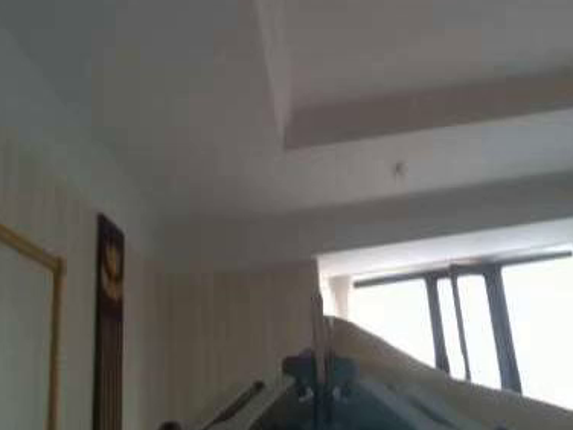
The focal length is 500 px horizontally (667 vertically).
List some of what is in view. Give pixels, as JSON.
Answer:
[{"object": "bright window", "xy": [514, 322]}]

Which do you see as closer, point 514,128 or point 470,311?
point 514,128

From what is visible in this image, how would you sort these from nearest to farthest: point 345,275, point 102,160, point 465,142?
point 102,160 < point 465,142 < point 345,275

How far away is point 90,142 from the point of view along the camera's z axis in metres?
2.518

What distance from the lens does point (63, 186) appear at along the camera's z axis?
2335 millimetres

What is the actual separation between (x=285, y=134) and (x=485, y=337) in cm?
288.0

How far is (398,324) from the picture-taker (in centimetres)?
473.6

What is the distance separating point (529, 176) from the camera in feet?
11.494

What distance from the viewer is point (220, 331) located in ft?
12.203

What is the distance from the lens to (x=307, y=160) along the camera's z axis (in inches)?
117.75

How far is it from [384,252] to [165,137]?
1.907 m

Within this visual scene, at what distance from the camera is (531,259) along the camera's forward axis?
15.690ft

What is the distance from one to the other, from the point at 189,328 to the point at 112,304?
1095mm

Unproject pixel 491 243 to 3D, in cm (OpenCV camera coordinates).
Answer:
(161.4, 16.5, 387.1)

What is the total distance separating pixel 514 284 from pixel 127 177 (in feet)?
12.126

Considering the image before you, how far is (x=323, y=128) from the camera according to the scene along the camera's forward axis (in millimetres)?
2779

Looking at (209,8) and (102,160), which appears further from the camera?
(102,160)

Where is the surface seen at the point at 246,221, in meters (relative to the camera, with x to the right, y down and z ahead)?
(-0.299, 0.037, 3.713)
